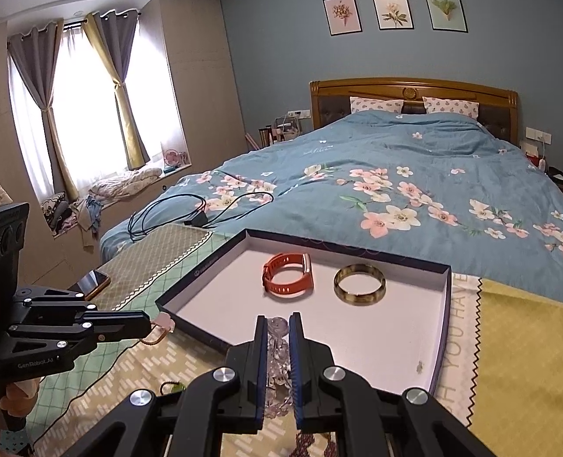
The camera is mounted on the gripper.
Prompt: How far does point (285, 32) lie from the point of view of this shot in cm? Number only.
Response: 212.8

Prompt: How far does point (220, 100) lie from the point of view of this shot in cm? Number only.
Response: 262.1

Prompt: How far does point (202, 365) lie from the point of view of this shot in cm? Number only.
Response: 23.5

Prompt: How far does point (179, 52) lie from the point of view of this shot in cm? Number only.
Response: 206.4

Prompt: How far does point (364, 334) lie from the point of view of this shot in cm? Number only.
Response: 24.2

